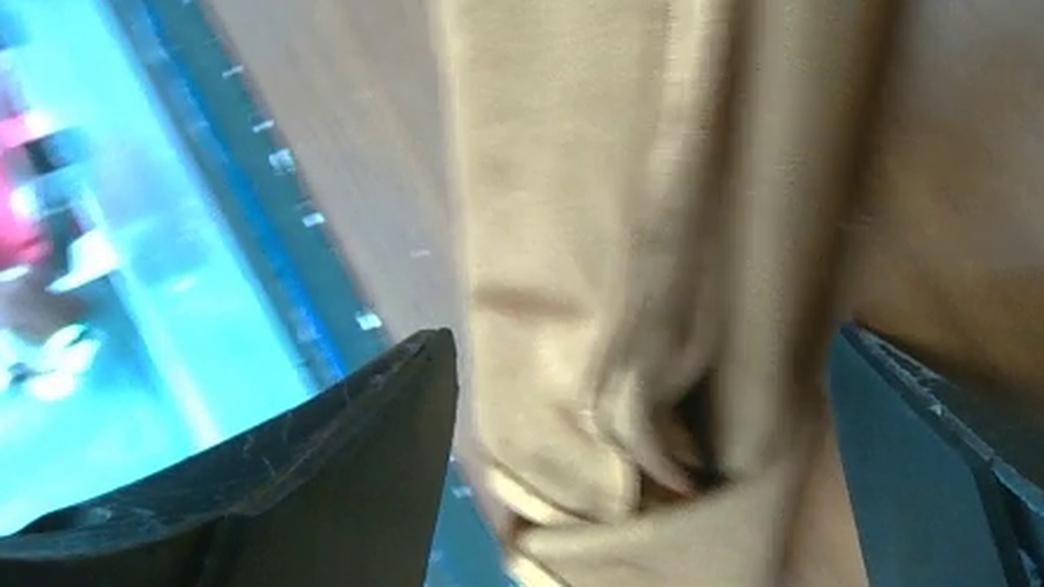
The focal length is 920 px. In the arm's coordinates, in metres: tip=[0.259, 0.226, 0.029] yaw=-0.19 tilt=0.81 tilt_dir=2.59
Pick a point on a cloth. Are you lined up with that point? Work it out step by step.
Cloth: pixel (668, 36)
Going straight down, the gripper lands at: (672, 328)
Gap right in the picture ≈ -0.008 m
Gap up in the picture ≈ 0.047 m
Picture right, in the arm's axes = (cos(yaw), sin(yaw)) = (cos(-0.19), sin(-0.19)) = (0.982, -0.189)
Picture up, in the arm's axes = (-sin(yaw), cos(yaw)) = (0.189, 0.982)
Move = gap right × picture right + gap up × picture up = -0.008 × (0.982, -0.189) + 0.047 × (0.189, 0.982) = (0.001, 0.048) m
Target = tip + move = (0.259, 0.226) + (0.001, 0.048) = (0.260, 0.274) m
Distance to move = √(0.001² + 0.048²) = 0.048 m
Lined up (within 0.02 m)? 0.048 ≥ 0.02, so no
